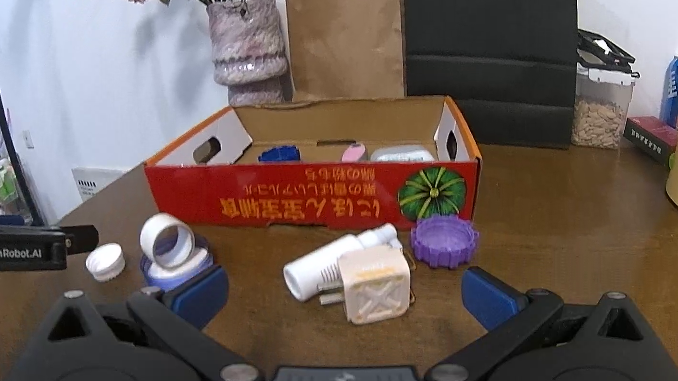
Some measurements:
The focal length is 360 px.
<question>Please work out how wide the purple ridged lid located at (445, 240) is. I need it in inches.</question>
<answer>Best guess: 2.1 inches.</answer>
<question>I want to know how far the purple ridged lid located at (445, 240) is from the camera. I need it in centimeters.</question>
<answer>The camera is 27.5 centimeters from the purple ridged lid located at (445, 240).</answer>
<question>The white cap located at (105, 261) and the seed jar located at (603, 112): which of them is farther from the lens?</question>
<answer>The seed jar sits farther back.</answer>
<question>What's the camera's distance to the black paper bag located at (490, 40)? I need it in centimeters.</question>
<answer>Somewhere near 44.7 centimeters.</answer>
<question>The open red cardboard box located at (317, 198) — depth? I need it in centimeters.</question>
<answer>The camera is 32.1 centimeters from the open red cardboard box located at (317, 198).</answer>
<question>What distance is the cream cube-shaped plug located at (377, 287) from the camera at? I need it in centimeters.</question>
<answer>It's roughly 21.9 centimeters from the lens.</answer>
